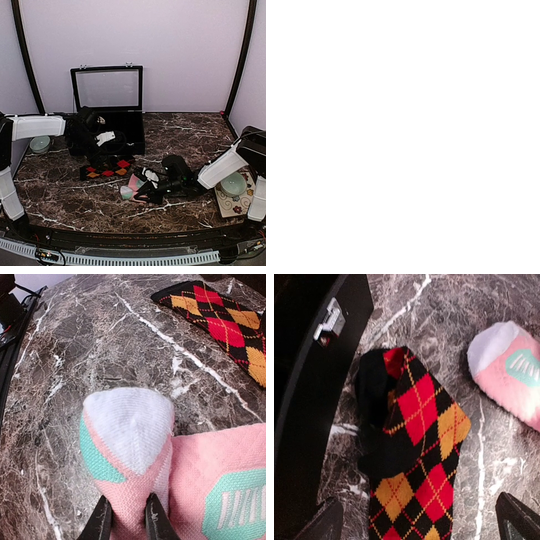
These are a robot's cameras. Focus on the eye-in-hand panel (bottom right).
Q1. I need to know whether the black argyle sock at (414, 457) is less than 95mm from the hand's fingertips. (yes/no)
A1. yes

